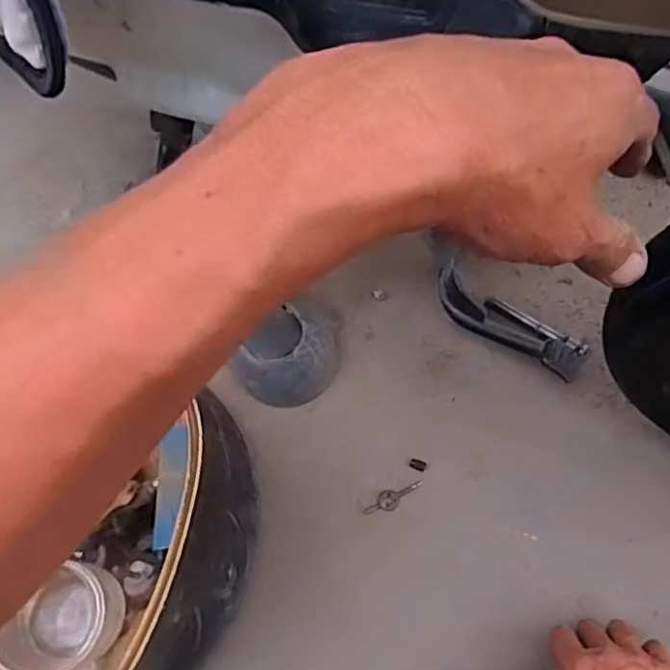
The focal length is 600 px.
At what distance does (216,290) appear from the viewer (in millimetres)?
153

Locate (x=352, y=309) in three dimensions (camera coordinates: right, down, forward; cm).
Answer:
(2.4, -2.8, 71.7)

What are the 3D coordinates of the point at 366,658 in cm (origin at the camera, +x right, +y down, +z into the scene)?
(2.9, 29.8, 53.1)

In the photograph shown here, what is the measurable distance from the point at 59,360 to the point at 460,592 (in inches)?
19.72

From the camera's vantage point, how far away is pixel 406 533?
0.58m

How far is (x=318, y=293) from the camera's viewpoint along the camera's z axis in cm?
71.8

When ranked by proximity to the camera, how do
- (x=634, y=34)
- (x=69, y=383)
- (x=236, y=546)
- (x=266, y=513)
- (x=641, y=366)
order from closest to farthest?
(x=69, y=383)
(x=634, y=34)
(x=641, y=366)
(x=236, y=546)
(x=266, y=513)

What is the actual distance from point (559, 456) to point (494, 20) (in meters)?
0.42

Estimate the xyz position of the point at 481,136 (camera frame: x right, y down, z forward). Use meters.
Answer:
(0.041, -0.055, 0.168)

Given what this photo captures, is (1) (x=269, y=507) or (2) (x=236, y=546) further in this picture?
(1) (x=269, y=507)

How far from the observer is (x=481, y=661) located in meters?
0.52

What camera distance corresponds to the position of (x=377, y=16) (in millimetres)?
396

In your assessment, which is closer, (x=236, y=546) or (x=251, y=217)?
(x=251, y=217)

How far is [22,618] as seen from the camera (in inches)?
19.81

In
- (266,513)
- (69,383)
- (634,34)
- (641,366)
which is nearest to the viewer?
(69,383)

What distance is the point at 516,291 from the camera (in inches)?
27.55

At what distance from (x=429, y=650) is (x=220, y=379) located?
13.45 inches

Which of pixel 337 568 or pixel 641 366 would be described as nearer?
pixel 641 366

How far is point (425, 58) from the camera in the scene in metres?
0.17

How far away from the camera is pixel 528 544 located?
0.56m

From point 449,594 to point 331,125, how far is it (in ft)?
1.66

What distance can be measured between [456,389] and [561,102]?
487 millimetres

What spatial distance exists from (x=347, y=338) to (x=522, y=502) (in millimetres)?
270
